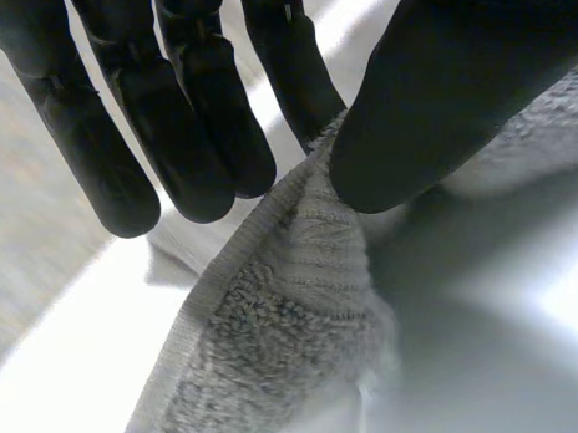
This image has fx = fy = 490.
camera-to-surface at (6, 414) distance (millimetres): 560
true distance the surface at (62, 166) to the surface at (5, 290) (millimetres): 181
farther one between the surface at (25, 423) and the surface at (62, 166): surface at (62, 166)
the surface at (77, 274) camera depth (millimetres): 647
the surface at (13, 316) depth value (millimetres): 621
